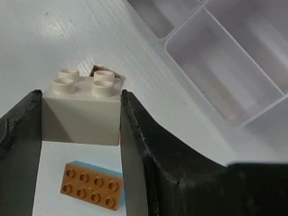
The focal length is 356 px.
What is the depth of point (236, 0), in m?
0.343
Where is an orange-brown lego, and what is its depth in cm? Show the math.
Location: (92, 183)
Endpoints: (88, 200), (97, 170)
Size in pixels = sqrt((97 - 88)**2 + (200 - 170)**2) = 31 px
Actual size ~ 3.2 cm
Distance from the camera = focal length * actual size / size in pixels = 356 * 3.2 / 31 = 36.7 cm
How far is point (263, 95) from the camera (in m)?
0.343
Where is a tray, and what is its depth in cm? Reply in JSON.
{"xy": [231, 111], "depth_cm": 35.3}
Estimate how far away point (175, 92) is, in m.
0.377
